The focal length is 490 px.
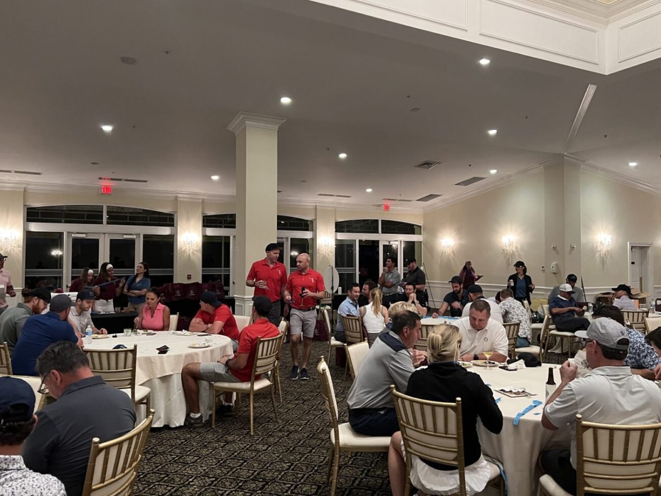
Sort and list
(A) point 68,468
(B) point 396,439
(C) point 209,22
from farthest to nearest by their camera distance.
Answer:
1. (C) point 209,22
2. (B) point 396,439
3. (A) point 68,468

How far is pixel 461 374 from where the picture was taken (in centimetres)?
254

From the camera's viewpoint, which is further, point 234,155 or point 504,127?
point 234,155

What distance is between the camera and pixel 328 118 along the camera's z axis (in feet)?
25.5

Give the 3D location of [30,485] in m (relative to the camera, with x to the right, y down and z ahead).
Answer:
(-0.95, 0.75, 1.57)

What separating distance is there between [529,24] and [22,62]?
224 inches

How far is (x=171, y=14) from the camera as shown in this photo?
4612 millimetres

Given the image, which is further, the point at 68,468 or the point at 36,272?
the point at 36,272

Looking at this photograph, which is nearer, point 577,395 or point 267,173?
point 577,395

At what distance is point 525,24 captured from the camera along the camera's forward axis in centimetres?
508

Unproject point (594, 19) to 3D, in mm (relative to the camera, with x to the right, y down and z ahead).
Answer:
(3031, -2614, 5467)

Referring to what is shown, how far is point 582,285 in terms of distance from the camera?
10.6 meters

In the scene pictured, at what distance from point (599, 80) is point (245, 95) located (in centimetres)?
449

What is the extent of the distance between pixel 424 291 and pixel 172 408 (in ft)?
22.2

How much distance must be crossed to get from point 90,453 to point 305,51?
4.58m

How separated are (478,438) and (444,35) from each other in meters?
3.75

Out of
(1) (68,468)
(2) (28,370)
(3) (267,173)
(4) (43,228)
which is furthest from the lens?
(4) (43,228)

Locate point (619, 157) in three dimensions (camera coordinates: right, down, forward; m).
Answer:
(6.39, -2.00, 10.56)

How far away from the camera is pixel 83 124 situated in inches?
314

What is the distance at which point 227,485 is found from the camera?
3382 millimetres

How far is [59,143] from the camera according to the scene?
30.0 ft

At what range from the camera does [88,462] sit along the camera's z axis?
6.58ft

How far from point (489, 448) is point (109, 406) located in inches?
77.0
